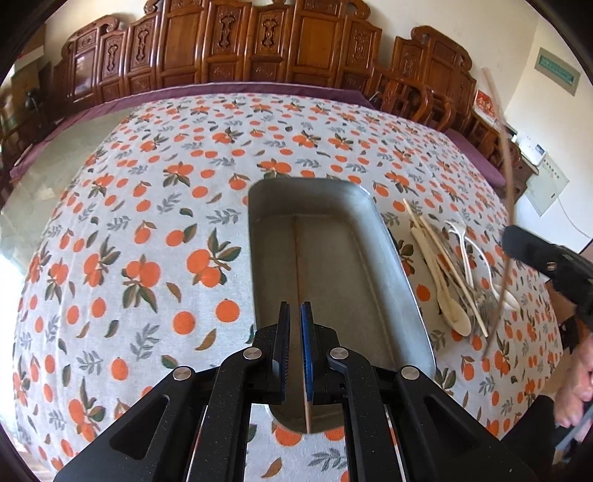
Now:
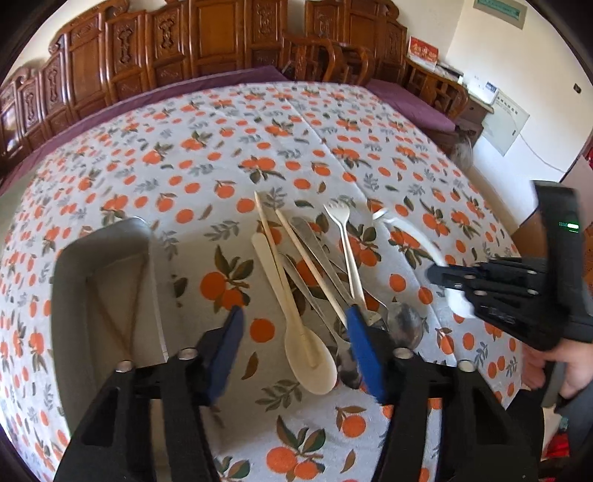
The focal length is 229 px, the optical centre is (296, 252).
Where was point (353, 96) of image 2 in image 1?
[440, 141]
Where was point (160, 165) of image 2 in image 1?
[315, 151]
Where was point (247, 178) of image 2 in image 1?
[394, 187]
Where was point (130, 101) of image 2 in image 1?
[223, 85]
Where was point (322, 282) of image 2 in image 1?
[454, 269]
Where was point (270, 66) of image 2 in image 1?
[357, 91]
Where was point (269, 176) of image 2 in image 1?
[407, 190]
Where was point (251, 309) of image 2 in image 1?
[416, 277]
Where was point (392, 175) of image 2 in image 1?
[476, 213]
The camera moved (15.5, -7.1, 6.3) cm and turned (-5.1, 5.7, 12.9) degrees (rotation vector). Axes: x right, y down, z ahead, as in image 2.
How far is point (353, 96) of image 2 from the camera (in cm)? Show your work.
Match in image 1: (440, 141)
Lens distortion: too large to triangulate
Estimated depth ≈ 49.1 cm
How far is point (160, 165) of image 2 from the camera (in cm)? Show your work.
Match in image 1: (315, 151)
Lens distortion: too large to triangulate
Estimated depth ≈ 27.3 cm
